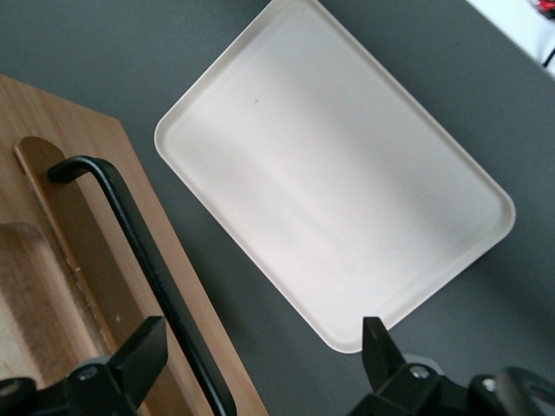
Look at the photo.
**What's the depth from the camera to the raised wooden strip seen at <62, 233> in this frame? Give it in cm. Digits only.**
17.5

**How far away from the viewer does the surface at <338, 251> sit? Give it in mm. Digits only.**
410

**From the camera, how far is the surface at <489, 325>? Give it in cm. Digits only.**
38.7

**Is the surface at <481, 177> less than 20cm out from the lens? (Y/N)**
N

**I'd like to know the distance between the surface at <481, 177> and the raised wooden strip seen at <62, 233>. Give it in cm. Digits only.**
40.3

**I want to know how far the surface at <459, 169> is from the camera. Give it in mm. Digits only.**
382

